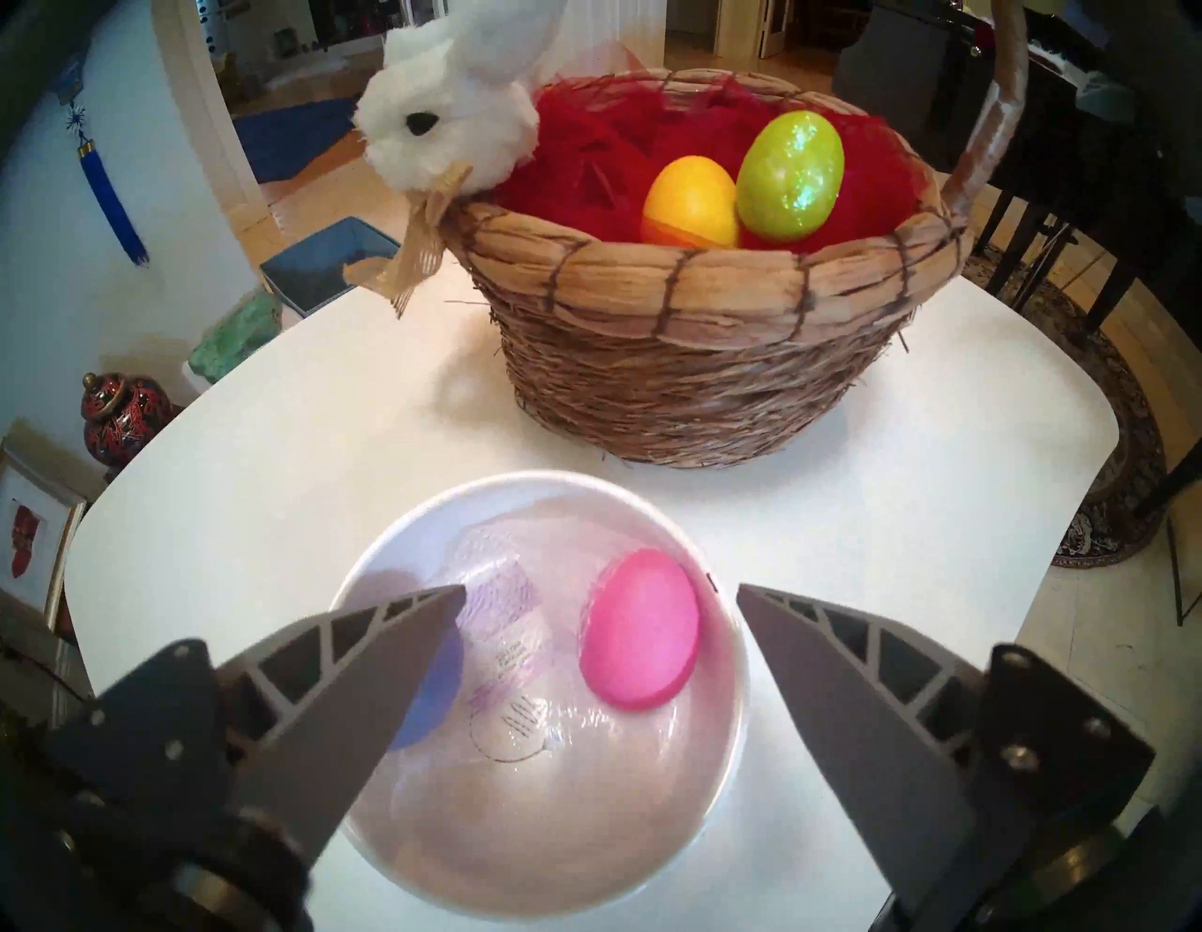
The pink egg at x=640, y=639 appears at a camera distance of 138 mm.
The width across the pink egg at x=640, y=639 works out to 36 mm.
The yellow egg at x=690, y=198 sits 155 mm from the camera.
